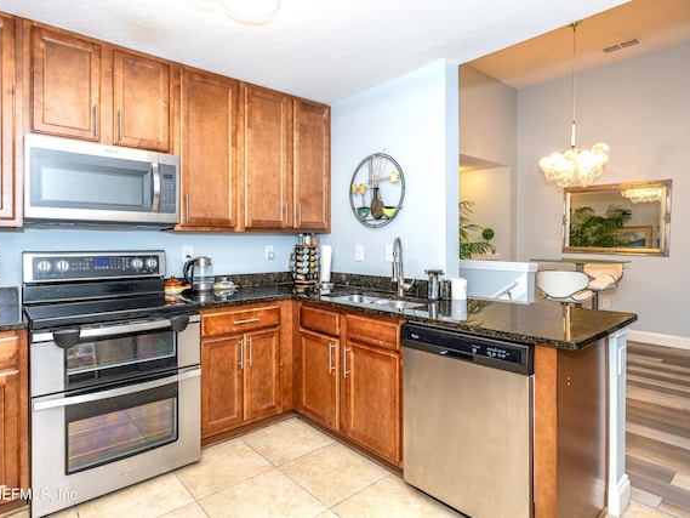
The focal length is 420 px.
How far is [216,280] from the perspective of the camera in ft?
10.6

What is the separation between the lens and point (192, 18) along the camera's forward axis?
2179 mm

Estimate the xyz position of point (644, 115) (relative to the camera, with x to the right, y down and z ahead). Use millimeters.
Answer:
(3551, -1700, 5145)

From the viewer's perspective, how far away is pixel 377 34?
7.79 feet

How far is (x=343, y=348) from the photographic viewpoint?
101 inches

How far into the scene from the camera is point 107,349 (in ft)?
6.81

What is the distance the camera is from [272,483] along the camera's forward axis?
2.24 m

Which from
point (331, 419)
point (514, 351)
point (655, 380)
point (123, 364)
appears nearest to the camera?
point (514, 351)

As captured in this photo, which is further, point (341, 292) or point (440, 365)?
point (341, 292)

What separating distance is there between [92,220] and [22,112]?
640 millimetres

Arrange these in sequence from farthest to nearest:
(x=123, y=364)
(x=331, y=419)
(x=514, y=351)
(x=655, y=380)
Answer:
(x=655, y=380) → (x=331, y=419) → (x=123, y=364) → (x=514, y=351)

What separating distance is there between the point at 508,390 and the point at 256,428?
1.79 m

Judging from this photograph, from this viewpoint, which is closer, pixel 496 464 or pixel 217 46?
pixel 496 464

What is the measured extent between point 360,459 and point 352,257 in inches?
59.4

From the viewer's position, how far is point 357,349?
2480 millimetres

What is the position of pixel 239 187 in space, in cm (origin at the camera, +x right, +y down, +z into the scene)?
(-77, -52, 305)

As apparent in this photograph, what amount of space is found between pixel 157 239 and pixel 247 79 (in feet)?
4.31

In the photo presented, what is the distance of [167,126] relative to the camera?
268 cm

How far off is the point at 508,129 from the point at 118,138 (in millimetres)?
5222

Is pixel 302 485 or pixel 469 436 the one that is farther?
pixel 302 485

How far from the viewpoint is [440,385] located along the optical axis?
198 cm

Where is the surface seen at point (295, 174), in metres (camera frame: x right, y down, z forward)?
(-0.40, -0.68, 3.37)

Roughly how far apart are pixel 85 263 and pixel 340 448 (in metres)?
1.94
